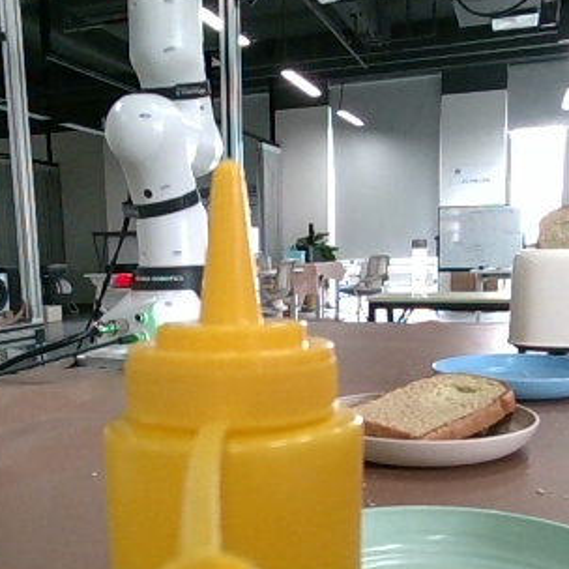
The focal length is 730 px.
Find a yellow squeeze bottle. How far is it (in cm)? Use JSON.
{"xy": [233, 448], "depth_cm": 11.0}
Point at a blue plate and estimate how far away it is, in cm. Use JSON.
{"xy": [528, 382], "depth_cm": 77.1}
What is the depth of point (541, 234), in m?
1.132
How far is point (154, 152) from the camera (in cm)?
101.2
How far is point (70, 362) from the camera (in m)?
1.130
